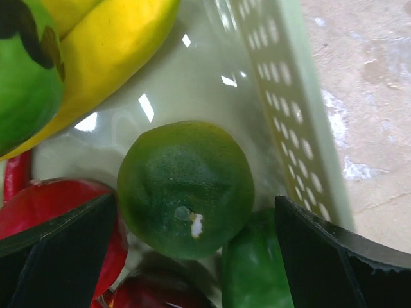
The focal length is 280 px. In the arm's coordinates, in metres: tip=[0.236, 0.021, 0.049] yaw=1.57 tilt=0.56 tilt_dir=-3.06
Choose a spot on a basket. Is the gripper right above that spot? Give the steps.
Basket: pixel (189, 77)
Spot straight below the gripper: (194, 201)
Error right in the image: about -0.006 m
Error up in the image: about 0.063 m
Image right, in the arm's axes = (cos(yaw), sin(yaw)) = (cos(1.57), sin(1.57)) = (0.001, 1.000)
Image up, in the arm's axes = (-sin(yaw), cos(yaw)) = (-1.000, 0.001)
Move = error right * image right + error up * image up = -0.006 * (0.001, 1.000) + 0.063 * (-1.000, 0.001) = (-0.063, -0.006) m
Target = tip + move = (0.236, 0.021) + (-0.063, -0.006) = (0.173, 0.015) m
Distance to move = sqrt((-0.063)^2 + (-0.006)^2) = 0.063 m
Lined up (within 0.02 m)? 0.063 >= 0.02, so no
